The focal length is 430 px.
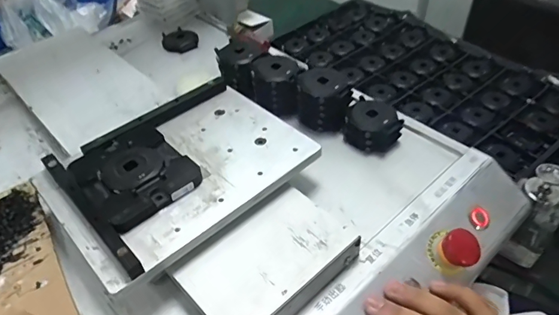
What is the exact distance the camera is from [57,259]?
1.116 feet

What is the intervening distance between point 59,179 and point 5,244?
0.236ft

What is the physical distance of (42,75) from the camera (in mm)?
512

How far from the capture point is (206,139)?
385 mm

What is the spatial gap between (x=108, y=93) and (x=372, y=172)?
0.293 meters

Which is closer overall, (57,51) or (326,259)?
(326,259)

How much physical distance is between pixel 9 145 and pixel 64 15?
1.437ft

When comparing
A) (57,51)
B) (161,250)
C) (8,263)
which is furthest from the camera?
(57,51)

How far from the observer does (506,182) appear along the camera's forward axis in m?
0.394

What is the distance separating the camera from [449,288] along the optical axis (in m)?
0.325

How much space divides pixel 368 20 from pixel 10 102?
649 mm

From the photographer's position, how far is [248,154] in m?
0.369

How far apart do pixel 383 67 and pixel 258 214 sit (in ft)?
1.639

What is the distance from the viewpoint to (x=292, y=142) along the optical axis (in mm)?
375

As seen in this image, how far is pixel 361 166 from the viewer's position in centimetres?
40.8

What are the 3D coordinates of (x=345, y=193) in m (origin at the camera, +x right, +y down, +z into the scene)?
(0.058, 0.032, 0.382)

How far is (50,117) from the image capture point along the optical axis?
0.447 m

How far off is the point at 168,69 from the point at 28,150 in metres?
0.190

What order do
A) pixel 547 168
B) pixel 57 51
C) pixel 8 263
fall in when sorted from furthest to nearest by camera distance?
pixel 57 51 > pixel 547 168 > pixel 8 263

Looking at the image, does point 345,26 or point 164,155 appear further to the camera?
point 345,26

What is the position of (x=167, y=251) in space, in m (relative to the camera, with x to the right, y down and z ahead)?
(-0.078, 0.066, 0.299)

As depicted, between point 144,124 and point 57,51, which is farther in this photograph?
point 57,51

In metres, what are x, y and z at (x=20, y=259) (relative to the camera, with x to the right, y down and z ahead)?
(-0.206, 0.081, 0.342)
